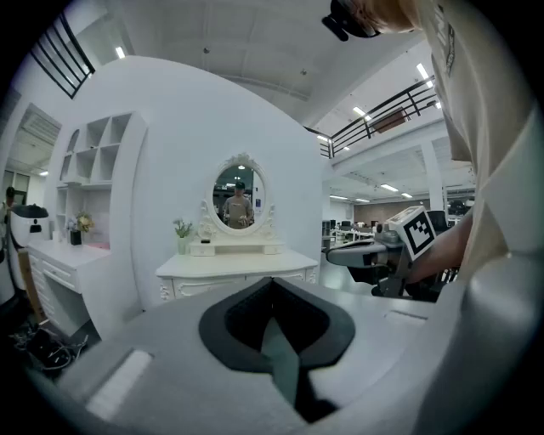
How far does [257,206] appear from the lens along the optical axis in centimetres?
122.9

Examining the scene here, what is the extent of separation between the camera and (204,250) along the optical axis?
34.73 inches

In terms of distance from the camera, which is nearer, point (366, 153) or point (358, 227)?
point (366, 153)

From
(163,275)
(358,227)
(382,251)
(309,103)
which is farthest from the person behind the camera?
(358,227)

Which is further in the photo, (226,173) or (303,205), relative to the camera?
(303,205)

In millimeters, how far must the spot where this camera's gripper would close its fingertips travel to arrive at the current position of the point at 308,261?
890

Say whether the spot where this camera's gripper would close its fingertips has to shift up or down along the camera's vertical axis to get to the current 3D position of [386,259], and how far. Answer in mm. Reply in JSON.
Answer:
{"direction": "down", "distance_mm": 23}

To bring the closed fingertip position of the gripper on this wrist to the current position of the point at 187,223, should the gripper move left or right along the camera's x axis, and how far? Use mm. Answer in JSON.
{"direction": "left", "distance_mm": 646}

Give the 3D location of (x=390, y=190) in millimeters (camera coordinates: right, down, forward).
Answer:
(5004, -1078, 4238)

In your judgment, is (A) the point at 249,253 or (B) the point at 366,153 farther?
(B) the point at 366,153

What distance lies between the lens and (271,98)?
3115 millimetres

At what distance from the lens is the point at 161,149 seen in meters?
0.886

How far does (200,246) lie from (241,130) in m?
1.168

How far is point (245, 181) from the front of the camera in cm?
118.6

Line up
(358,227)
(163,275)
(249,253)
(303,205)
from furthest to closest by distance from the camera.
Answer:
(358,227) > (303,205) > (249,253) > (163,275)

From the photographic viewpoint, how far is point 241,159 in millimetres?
1087

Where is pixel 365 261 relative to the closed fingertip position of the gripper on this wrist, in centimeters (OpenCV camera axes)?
(15.3, 2.5, 7.5)

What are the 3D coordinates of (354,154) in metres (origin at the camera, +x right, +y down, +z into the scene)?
(2.204, -1.661, 2.886)

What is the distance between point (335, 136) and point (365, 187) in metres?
2.480

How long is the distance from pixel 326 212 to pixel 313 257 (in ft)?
12.937

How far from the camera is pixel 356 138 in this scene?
2.955 meters

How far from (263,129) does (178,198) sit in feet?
3.614

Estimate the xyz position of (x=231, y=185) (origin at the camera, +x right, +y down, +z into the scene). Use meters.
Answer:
(-0.377, -0.282, 1.134)

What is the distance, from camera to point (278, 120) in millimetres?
1299

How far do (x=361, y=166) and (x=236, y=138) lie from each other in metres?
3.634

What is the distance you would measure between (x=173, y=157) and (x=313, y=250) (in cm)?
173.3

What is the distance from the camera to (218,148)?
1.078 m
